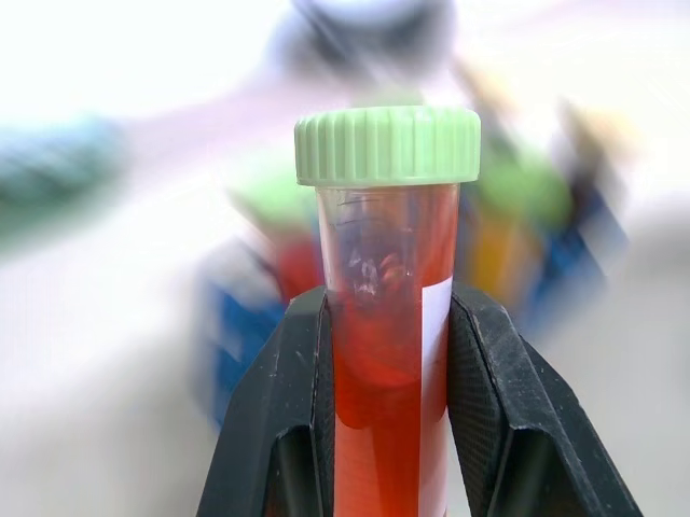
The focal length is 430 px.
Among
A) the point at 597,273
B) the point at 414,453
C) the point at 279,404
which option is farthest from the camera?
the point at 597,273

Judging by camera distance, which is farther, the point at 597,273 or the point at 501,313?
the point at 597,273

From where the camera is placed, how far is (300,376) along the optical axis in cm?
6.5

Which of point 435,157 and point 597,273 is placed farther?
point 597,273

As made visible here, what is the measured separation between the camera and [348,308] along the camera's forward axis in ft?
0.266

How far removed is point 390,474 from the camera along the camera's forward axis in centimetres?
8.8

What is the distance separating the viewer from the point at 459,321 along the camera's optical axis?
0.078 metres

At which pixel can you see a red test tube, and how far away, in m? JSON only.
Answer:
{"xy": [387, 322], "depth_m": 0.078}

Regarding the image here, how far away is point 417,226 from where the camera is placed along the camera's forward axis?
0.245 feet

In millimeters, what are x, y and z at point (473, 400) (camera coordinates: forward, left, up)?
(69, -21, -23)

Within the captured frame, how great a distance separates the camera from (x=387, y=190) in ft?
0.238

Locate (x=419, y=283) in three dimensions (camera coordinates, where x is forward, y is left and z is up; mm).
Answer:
(77, -13, -4)

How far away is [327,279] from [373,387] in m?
0.023

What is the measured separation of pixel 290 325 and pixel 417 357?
0.024 m

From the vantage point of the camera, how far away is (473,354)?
2.73 inches

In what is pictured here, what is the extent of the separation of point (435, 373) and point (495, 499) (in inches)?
0.95

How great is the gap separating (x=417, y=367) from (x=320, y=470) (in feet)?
0.088

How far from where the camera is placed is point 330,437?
0.070 meters
